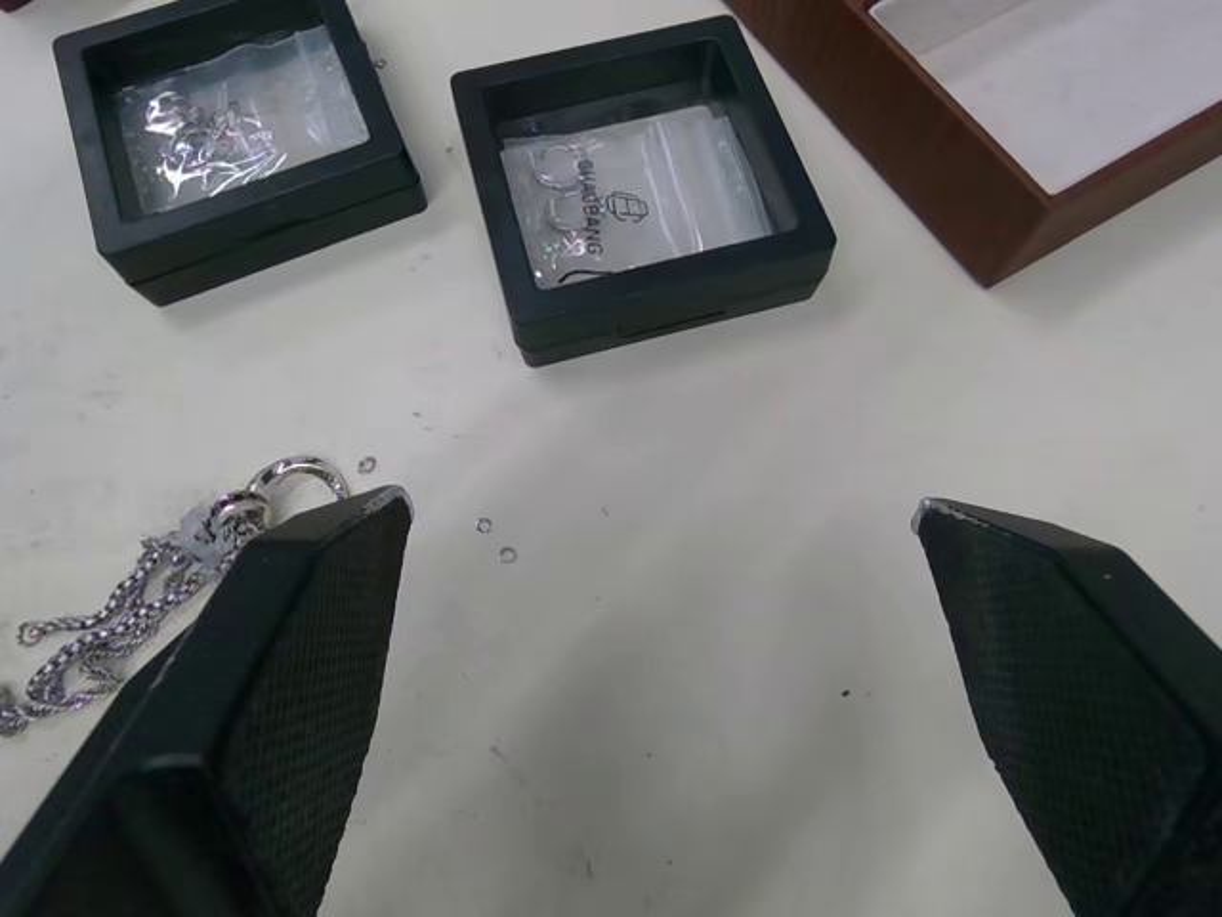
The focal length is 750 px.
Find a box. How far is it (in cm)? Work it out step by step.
Location: (239, 224)
Endpoints: (84, 181), (377, 76)
Apparent span = √((377 − 84)² + (181 − 76)²) = 311 px
True span ≈ 6.5 cm
Distance from the camera = focal length × true span ÷ apparent span = 750 × 6.5 ÷ 311 = 15.7 cm
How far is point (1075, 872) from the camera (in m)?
0.072
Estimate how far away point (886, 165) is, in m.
0.171
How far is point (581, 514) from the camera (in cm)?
14.4
